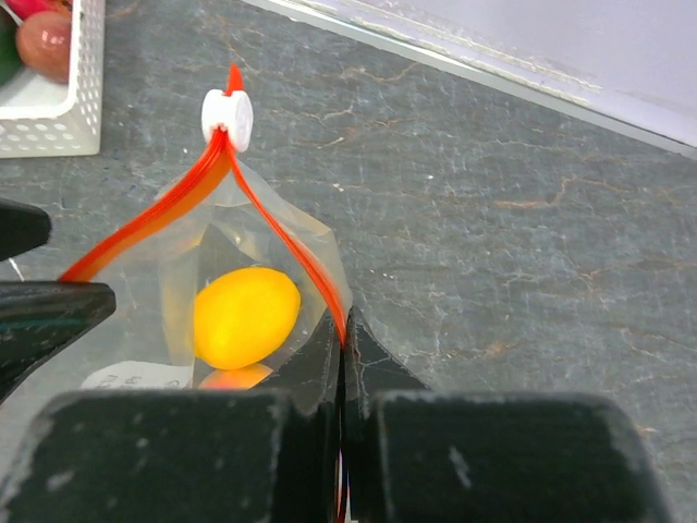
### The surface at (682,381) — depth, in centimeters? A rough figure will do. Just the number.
45

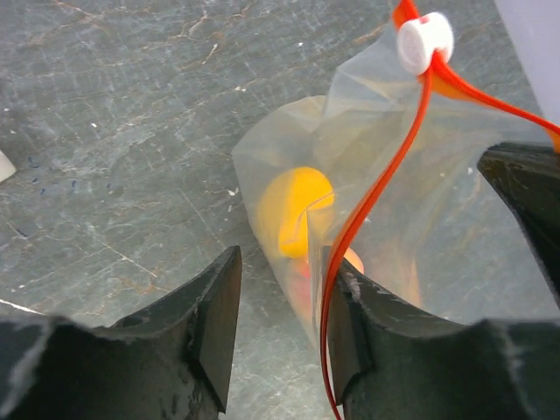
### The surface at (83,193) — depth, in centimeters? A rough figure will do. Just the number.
34

